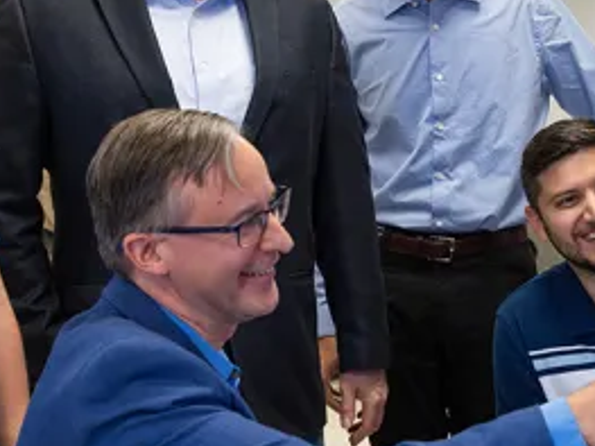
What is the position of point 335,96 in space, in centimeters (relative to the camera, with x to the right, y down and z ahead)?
(6, -20, 230)

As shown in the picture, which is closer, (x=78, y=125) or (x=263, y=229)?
(x=263, y=229)

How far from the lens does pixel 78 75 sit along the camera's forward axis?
213 centimetres

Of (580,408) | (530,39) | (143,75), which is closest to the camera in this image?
(580,408)

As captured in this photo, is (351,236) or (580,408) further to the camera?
(351,236)

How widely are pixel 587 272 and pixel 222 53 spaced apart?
641 millimetres

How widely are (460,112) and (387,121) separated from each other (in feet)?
0.48

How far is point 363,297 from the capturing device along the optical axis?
90.9 inches

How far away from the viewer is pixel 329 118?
2.30 m

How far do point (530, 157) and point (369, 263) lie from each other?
0.31 metres

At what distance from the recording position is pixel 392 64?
9.50 ft

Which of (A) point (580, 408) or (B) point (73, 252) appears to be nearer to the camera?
(A) point (580, 408)

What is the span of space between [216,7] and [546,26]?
3.03 feet

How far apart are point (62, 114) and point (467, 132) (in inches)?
38.0

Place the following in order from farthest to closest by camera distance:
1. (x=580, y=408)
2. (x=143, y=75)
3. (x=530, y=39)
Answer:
(x=530, y=39)
(x=143, y=75)
(x=580, y=408)

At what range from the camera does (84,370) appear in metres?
1.34

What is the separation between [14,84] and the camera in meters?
2.13

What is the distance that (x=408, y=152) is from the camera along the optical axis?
2.89m

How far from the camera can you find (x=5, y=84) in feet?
6.99

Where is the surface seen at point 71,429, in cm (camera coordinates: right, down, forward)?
(-20, 18, 134)

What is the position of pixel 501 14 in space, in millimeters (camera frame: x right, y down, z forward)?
(400, -410, 2893)

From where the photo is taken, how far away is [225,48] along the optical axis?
2219mm

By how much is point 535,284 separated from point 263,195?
0.90 metres
